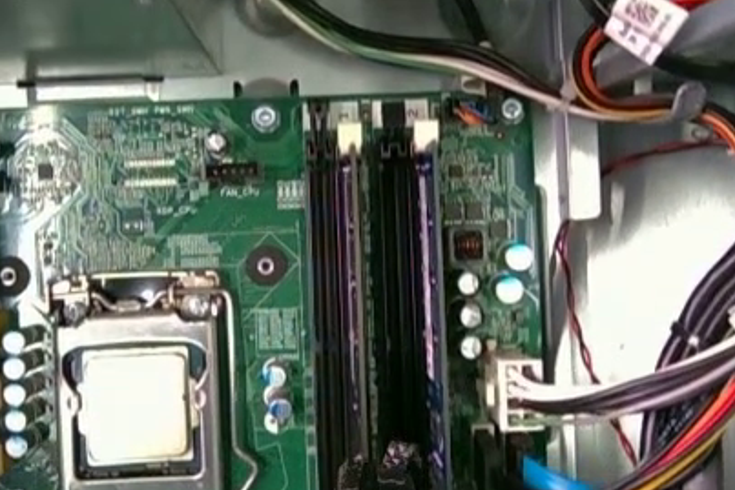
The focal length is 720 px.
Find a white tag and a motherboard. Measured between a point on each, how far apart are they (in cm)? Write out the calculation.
White tag: at (644, 26), depth ≈ 14.6 cm
Motherboard: at (72, 341), depth ≈ 20.5 cm
Gap across the image ≈ 15.7 cm
Depth gap = 20.5 - 14.6 = 5.9 cm
Distance = sqrt(gap across the image^2 + depth gap^2) = sqrt(15.7^2 + 5.9^2) = 16.8 cm
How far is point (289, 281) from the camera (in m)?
0.213
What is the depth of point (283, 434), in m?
0.211
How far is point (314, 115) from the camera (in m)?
0.210
